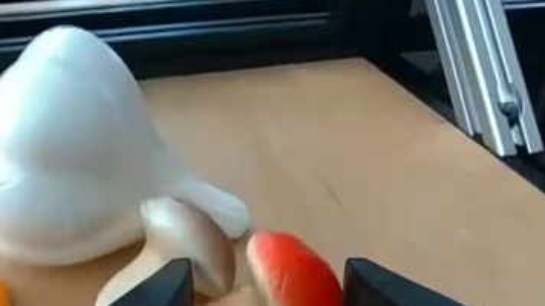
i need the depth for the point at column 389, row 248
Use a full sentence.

The distance from the camera to the point at column 389, row 248 is 14.2 centimetres.

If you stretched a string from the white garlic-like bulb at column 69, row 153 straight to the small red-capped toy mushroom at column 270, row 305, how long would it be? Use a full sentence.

A string stretched from the white garlic-like bulb at column 69, row 153 to the small red-capped toy mushroom at column 270, row 305 would measure 5.6 centimetres.

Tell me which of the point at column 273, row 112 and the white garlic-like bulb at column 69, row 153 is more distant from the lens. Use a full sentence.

Depth comparison of the point at column 273, row 112 and the white garlic-like bulb at column 69, row 153: the farther is the point at column 273, row 112.

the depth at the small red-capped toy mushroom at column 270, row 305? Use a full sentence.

Judging by eye, the small red-capped toy mushroom at column 270, row 305 is 9.7 centimetres from the camera.

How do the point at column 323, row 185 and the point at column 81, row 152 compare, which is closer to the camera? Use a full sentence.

Between the point at column 323, row 185 and the point at column 81, row 152, the lens is nearest to the point at column 81, row 152.

